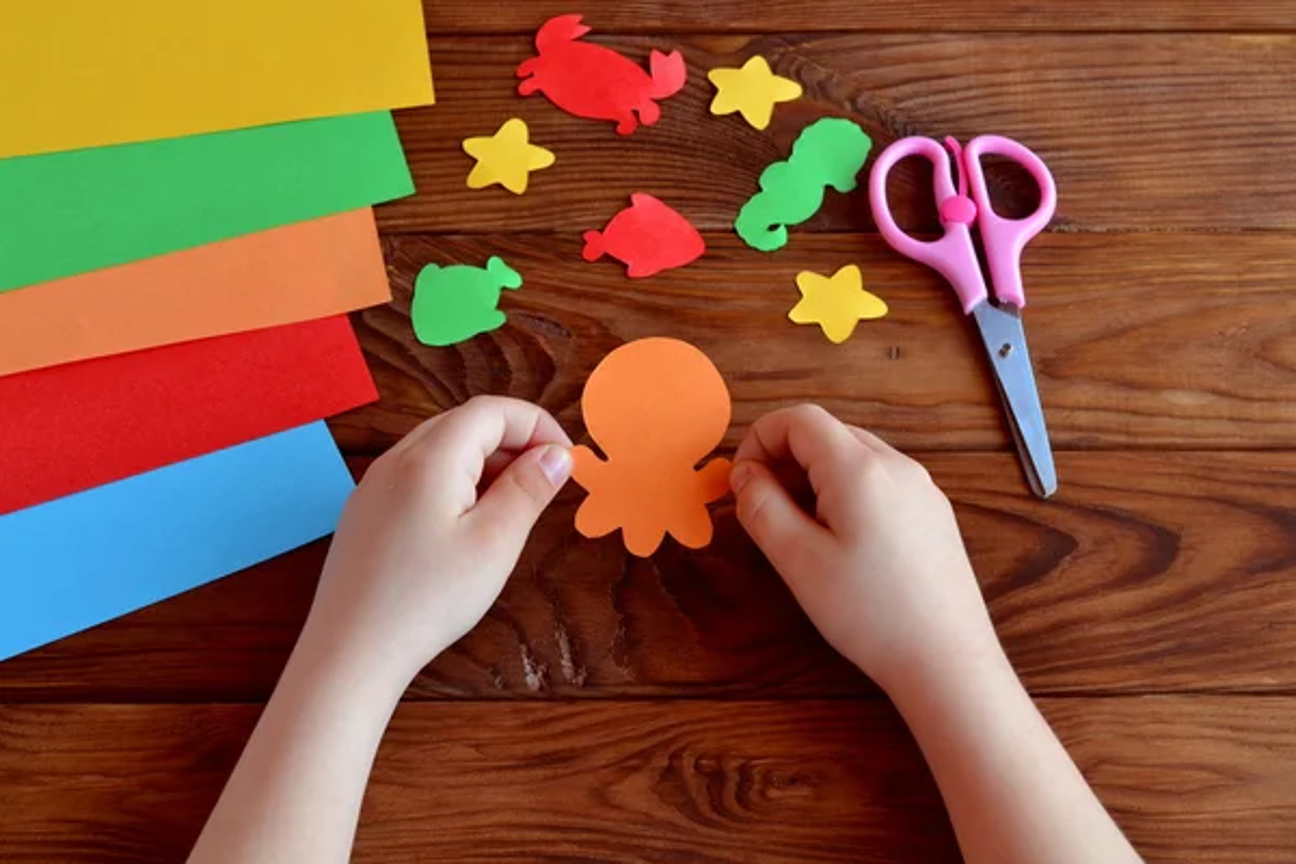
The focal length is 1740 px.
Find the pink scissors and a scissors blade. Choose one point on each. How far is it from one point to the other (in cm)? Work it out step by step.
Pink scissors: at (973, 279), depth ≈ 61.4 cm
Scissors blade: at (1018, 392), depth ≈ 60.6 cm
Gap in the image plane ≈ 4.2 cm
Depth gap = 61.4 - 60.6 = 0.8 cm
Distance = sqrt(gap in the image plane^2 + depth gap^2) = sqrt(4.2^2 + 0.8^2) = 4.3 cm
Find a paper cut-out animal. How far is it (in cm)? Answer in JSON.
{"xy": [653, 446], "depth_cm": 60.2}
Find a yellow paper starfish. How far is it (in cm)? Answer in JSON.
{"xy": [834, 303], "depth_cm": 61.8}
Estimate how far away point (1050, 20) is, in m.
0.653
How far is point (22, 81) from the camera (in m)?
0.627
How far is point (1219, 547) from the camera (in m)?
0.599
